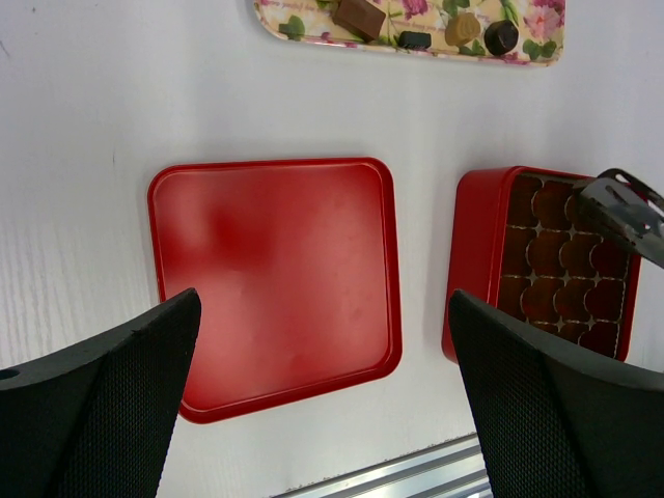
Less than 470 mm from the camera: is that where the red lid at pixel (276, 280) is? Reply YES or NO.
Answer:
YES
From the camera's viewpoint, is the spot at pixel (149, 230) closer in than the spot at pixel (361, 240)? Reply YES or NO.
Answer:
YES
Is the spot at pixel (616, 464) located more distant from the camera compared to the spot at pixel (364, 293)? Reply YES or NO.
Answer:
NO
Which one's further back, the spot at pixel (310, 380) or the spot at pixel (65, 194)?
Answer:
the spot at pixel (310, 380)
